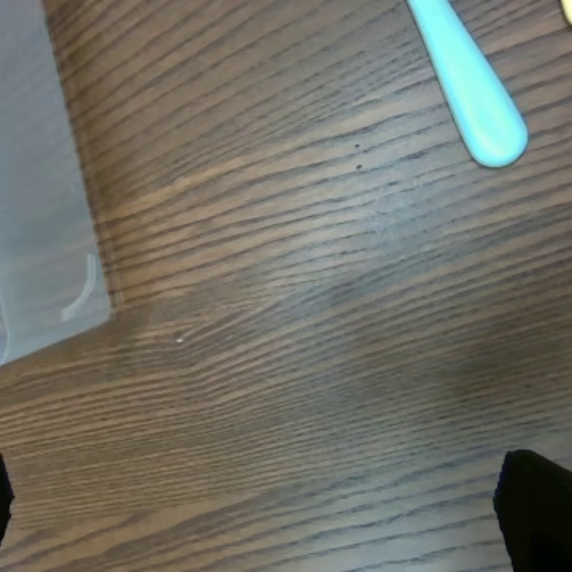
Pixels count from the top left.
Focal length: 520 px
Input: The gripper tips — how far from the pale blue handle located at (x=490, y=119) (m)?
Output: 0.178 metres.
